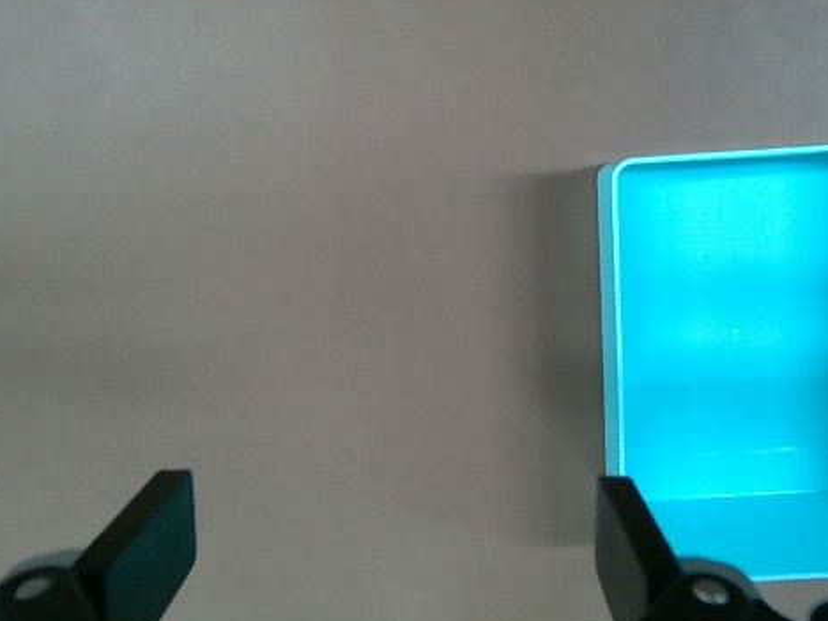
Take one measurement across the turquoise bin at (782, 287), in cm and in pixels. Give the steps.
True size: about 32.3 cm
Edges: (784, 150), (796, 578)
Apparent size = sqrt((796 - 784)^2 + (578 - 150)^2) = 428 px
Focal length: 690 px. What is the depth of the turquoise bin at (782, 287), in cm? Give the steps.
Depth = focal length * true size / apparent size = 690 * 32.3 / 428 = 52.1 cm
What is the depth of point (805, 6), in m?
0.53
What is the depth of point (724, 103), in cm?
54.4
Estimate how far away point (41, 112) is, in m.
0.55
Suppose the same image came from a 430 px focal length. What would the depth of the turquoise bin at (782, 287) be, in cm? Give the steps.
Depth = focal length * true size / apparent size = 430 * 32.3 / 428 = 32.5 cm
